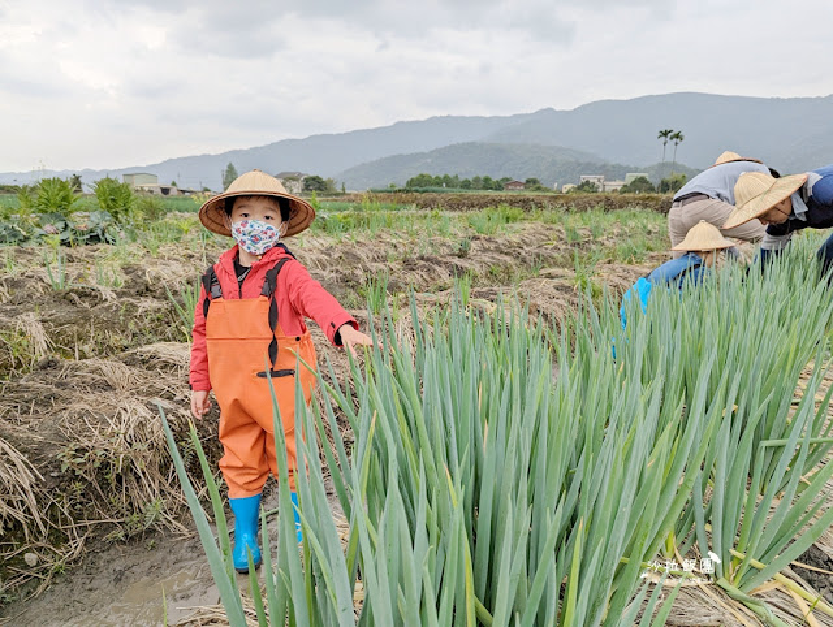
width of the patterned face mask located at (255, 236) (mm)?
128 millimeters
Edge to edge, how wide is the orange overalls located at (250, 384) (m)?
0.28 meters
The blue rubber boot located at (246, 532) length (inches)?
8 inches
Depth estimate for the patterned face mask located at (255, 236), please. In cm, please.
186 centimeters
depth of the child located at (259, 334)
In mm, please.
1815 millimeters
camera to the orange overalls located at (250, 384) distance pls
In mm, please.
1830 millimeters
